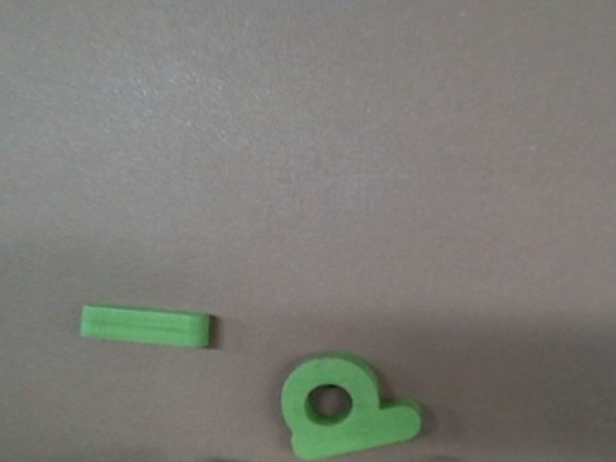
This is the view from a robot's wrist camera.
Prompt: How much is the distance from the point at (108, 429) to the point at (103, 37)?
(A) 267 mm
(B) 64 mm
(C) 103 mm
(D) 166 mm
Response: C

Prompt: How much is the distance from the point at (28, 155) to the point at (402, 35)?
(A) 102 mm
(B) 69 mm
(C) 47 mm
Response: A

Prompt: How much is the distance from the point at (227, 375) to the point at (504, 249)?
(A) 38 mm
(B) 78 mm
Response: B

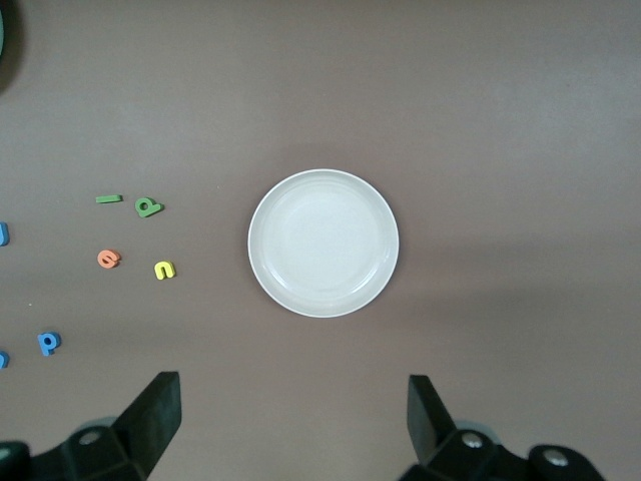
Prompt: How much is the distance from the point at (437, 28) to the point at (465, 74)?
(A) 141 mm
(B) 68 mm
(C) 293 mm
Response: B

Prompt: How much is the distance from the point at (42, 342) to the point at (495, 151)?
(A) 688 mm
(B) 1434 mm
Response: A

Prompt: How much is the distance from the point at (583, 447) to the point at (310, 125)?
(A) 290 mm
(B) 135 mm
(C) 626 mm
(D) 62 mm
Response: C

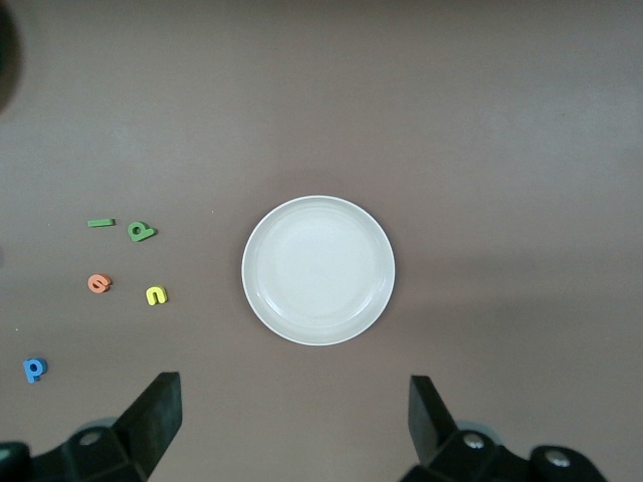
Prompt: How much is the distance from the point at (386, 117) to the point at (77, 144)?
(A) 405 mm
(B) 232 mm
Response: A

Prompt: How much is the distance from the point at (376, 250) to the point at (534, 289)?
(A) 113 mm
(B) 230 mm
Response: B

Prompt: How much is the distance from the point at (94, 218) to the point at (25, 110)?
(A) 363 mm
(B) 242 mm
(C) 161 mm
Response: C

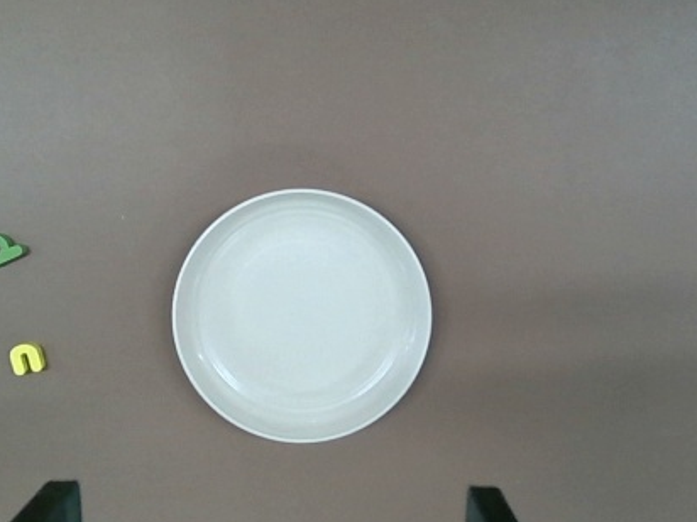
Prompt: How much is the distance from the point at (109, 435) to the point at (555, 117)?
(A) 441 mm
(B) 805 mm
Response: A

Prompt: How much is the distance from the point at (142, 291) to the point at (562, 357)?
(A) 493 mm
(B) 343 mm
(C) 709 mm
(D) 1018 mm
Response: B

Prompt: How much is the distance from the point at (362, 472) to the point at (540, 146)?
(A) 1190 mm
(B) 598 mm
(C) 2366 mm
(D) 301 mm
Response: D

